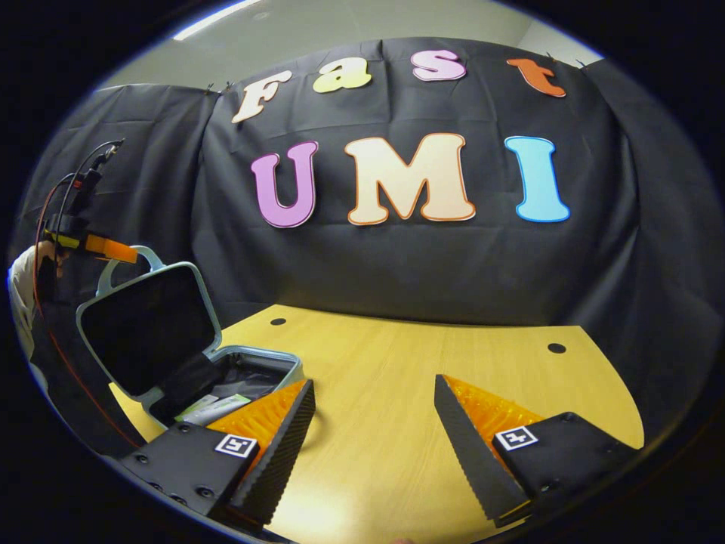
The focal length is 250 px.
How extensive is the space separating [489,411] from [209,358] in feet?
1.945

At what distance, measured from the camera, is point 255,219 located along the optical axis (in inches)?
32.54

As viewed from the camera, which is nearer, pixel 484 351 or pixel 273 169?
pixel 484 351

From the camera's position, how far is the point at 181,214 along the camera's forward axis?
876 mm

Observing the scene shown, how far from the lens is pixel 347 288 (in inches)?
30.49

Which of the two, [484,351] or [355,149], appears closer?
[484,351]

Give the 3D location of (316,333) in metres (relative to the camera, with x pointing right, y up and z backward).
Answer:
(-0.139, -0.206, -0.687)

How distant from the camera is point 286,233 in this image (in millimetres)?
793

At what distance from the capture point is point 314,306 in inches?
33.10

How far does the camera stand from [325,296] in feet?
2.658

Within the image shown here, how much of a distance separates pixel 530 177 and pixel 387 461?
2.755 ft

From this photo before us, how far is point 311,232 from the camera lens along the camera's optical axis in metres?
0.764

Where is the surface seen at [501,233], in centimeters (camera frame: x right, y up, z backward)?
(39.4, 12.8, -59.8)

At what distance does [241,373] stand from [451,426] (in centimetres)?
55.0

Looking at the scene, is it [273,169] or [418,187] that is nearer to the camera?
[418,187]

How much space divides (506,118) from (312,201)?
0.719 metres

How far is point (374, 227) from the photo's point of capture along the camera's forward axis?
70.3 centimetres

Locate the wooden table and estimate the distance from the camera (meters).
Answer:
[400,363], 0.525 meters
